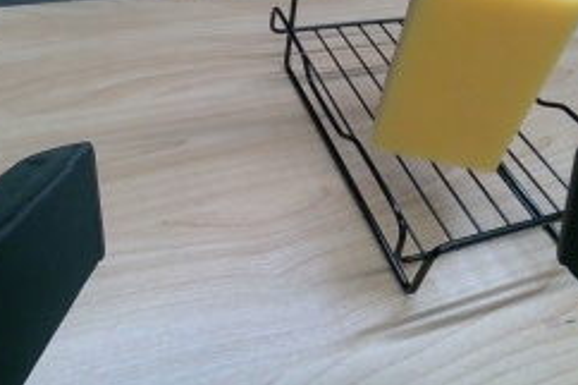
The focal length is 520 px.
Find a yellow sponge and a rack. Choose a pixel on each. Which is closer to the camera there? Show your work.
Yellow sponge: at (500, 3), depth ≈ 21.9 cm
Rack: at (438, 209), depth ≈ 31.2 cm
Compare the depths: 21.9 < 31.2
Closer: yellow sponge
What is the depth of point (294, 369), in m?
0.237
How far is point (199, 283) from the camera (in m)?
0.261
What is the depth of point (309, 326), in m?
0.252
